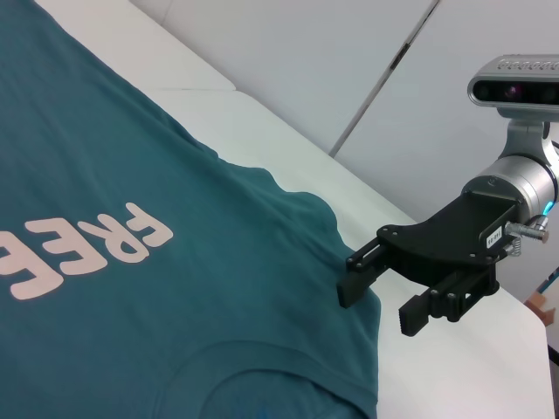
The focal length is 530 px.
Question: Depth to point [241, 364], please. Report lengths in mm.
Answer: 359

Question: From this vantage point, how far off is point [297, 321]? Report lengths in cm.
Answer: 43.2

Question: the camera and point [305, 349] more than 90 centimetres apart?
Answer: no

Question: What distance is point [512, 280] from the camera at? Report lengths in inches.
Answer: 32.1

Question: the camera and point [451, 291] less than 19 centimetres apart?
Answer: no

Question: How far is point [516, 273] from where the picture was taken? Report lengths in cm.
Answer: 81.1

